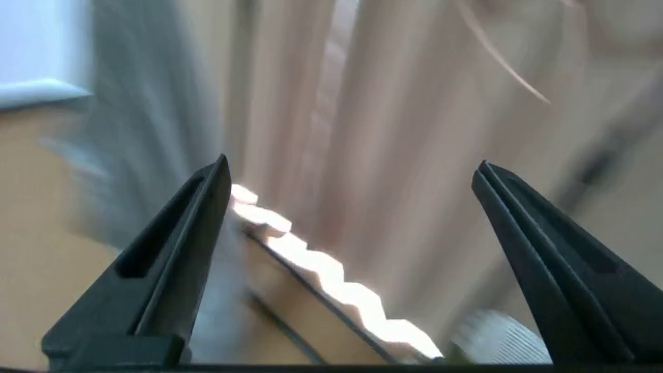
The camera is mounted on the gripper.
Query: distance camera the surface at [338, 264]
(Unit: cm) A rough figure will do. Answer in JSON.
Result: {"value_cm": 113}
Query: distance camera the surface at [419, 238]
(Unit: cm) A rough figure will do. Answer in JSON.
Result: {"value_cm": 89}
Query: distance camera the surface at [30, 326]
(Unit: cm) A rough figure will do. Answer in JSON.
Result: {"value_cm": 85}
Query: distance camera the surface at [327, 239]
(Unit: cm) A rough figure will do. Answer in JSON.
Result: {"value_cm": 109}
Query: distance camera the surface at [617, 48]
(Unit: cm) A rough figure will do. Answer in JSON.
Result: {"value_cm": 50}
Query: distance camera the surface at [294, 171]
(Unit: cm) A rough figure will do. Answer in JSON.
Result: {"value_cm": 102}
